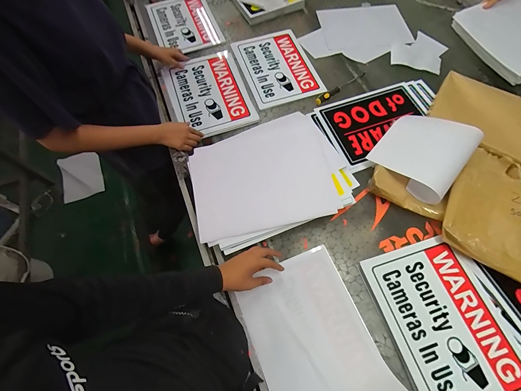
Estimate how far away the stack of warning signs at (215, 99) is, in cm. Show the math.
Opposite edges: (172, 111), (246, 89)
Actual span ~ 26.8 cm
Span in the image = sqrt((246 - 172)**2 + (111 - 89)**2) = 77 px
Focal length ~ 250 px
Distance from the camera = focal length * actual span / span in the image = 250 * 26.8 / 77 = 87.0 cm
